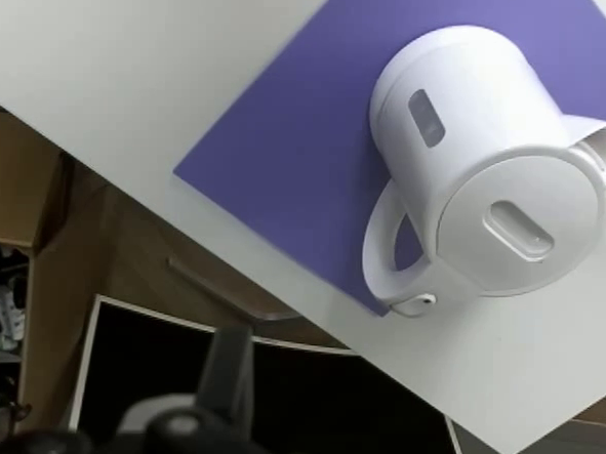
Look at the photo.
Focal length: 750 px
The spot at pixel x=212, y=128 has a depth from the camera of 24.4 in.
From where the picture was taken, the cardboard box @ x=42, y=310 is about 41.4 in away.
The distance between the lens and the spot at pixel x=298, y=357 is 62.4 in.
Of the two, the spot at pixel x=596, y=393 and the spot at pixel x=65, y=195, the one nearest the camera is the spot at pixel x=596, y=393.
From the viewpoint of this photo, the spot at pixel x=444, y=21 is 23.1 in away.
